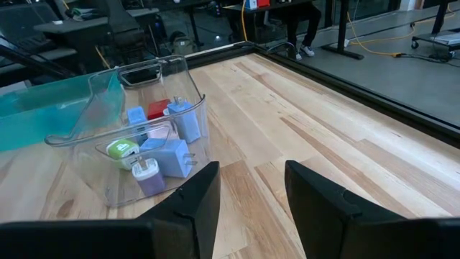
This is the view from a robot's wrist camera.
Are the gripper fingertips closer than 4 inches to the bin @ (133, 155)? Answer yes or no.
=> no
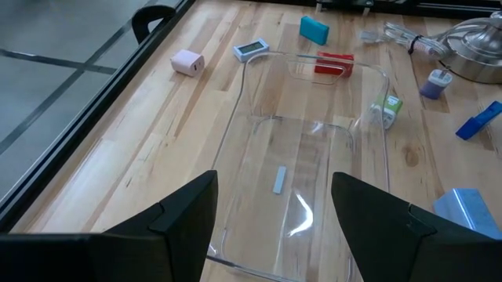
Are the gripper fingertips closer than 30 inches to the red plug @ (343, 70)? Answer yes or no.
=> yes
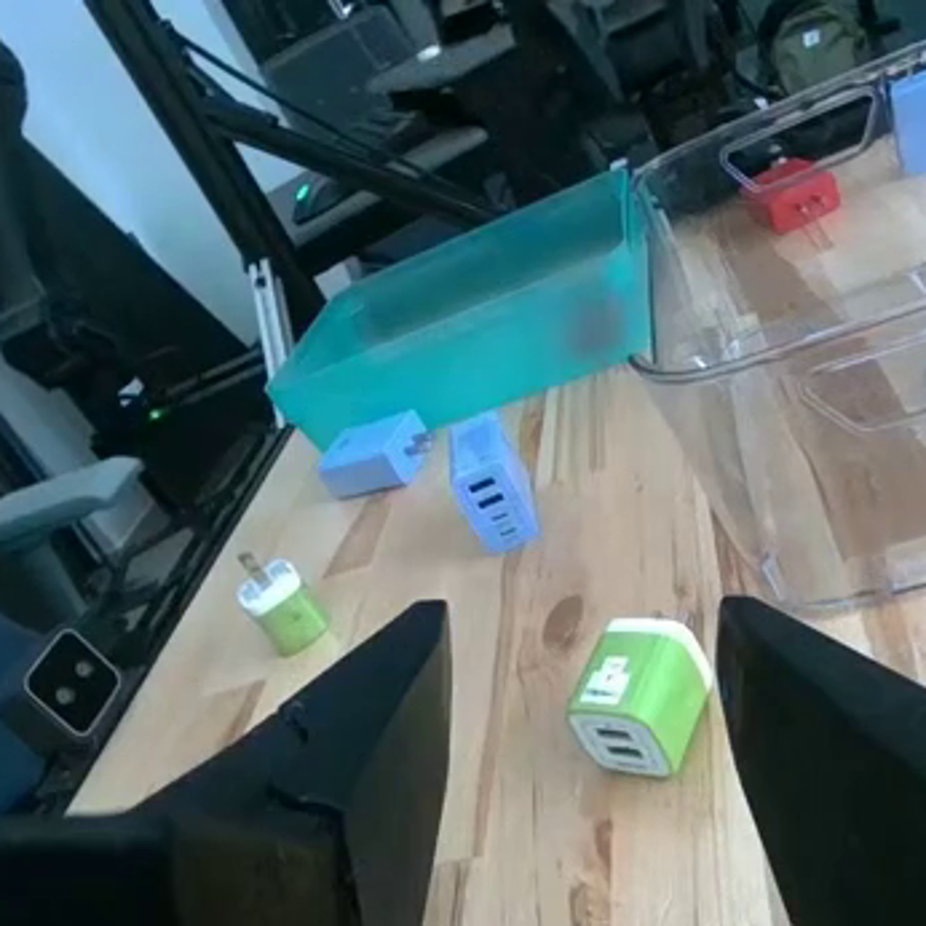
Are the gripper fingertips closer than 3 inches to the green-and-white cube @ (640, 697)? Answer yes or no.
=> no
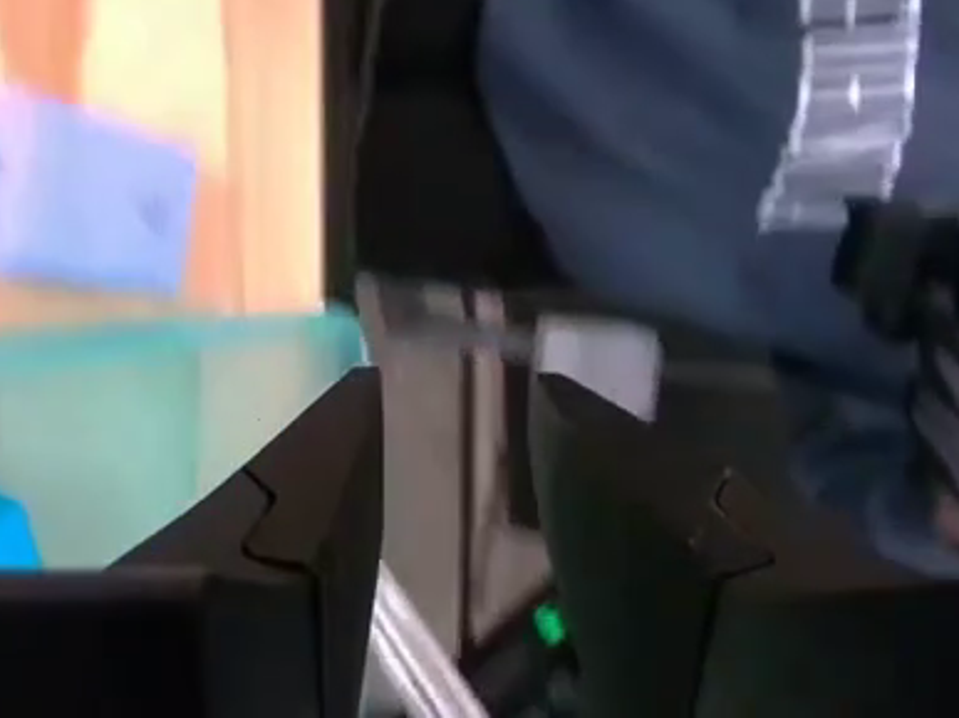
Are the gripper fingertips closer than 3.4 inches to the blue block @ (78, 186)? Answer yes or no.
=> no
